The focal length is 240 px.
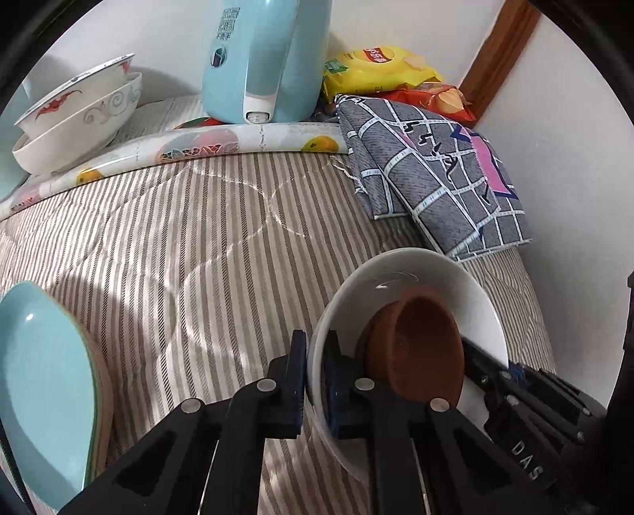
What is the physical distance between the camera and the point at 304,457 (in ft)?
0.379

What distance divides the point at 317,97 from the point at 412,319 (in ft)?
0.876

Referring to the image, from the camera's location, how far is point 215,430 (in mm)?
64

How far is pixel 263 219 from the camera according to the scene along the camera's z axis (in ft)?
0.601

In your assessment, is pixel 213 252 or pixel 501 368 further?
pixel 213 252

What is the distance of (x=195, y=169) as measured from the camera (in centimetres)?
19.1

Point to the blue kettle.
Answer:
(266,60)

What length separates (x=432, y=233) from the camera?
166mm

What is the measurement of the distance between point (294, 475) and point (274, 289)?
0.401ft

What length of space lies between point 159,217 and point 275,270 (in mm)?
105

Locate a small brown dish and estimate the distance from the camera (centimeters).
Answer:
(416, 349), 12.3 centimeters

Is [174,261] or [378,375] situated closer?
[378,375]

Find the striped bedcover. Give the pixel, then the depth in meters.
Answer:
(178, 246), 0.156 meters

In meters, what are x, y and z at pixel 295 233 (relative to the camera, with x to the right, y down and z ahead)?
(-0.013, -0.032, 0.185)

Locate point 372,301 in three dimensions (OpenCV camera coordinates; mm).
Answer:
(30, 13, 121)

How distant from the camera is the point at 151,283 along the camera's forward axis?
0.140 metres

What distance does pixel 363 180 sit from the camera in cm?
20.1

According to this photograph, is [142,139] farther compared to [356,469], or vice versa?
[142,139]

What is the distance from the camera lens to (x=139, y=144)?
161 mm
